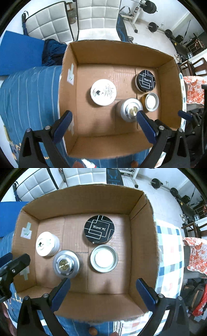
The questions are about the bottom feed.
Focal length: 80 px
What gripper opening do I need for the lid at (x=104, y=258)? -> It measures about 2.5 inches.
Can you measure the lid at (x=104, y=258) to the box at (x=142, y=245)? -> ~3.6 inches
